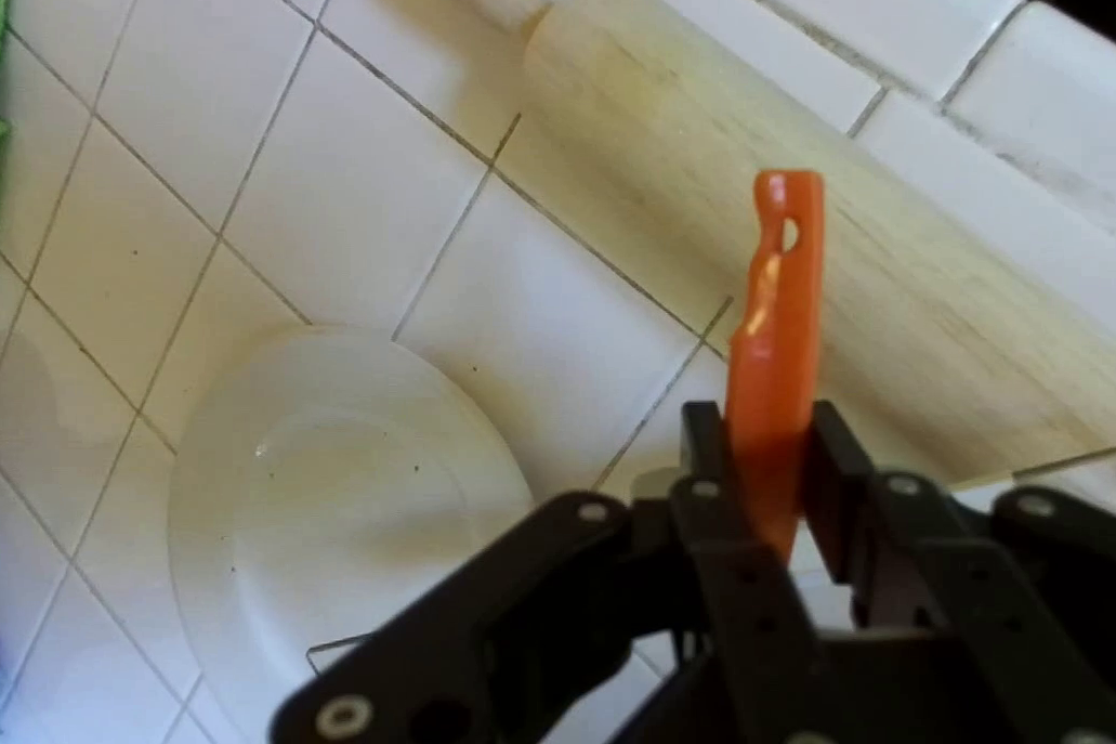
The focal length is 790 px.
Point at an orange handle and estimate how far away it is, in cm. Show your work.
Position in the image: (774, 344)
Edge pixels: (729, 360), (816, 368)
Size in pixels = √((816 - 729)² + (368 - 360)²) = 87 px
Physical size ≈ 1.7 cm
Depth = focal length × physical size / size in pixels = 790 × 1.7 / 87 = 15.4 cm
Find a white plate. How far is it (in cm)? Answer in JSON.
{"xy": [346, 485], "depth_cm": 35.2}
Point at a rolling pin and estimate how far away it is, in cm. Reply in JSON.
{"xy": [962, 352], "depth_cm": 20.0}
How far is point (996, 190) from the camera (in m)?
0.245
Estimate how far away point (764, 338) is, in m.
0.156
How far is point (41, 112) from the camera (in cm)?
43.5
